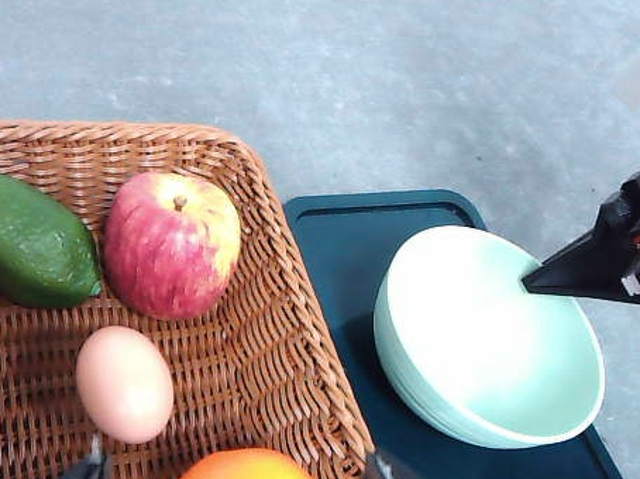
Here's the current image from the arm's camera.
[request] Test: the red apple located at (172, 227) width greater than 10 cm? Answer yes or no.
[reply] No.
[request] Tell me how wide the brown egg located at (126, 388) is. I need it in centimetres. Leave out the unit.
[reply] 4.4
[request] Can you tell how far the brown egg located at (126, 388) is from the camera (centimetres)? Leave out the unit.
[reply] 29.4
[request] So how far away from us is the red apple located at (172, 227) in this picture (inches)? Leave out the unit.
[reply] 12.0
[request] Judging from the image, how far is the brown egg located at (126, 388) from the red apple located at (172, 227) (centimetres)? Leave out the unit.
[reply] 7.9
